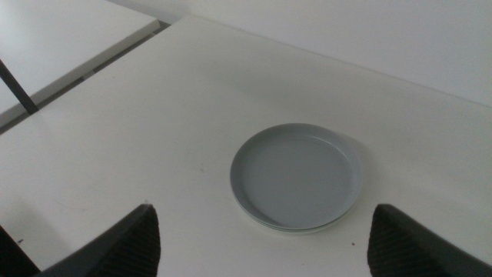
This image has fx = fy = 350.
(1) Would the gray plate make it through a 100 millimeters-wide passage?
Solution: No.
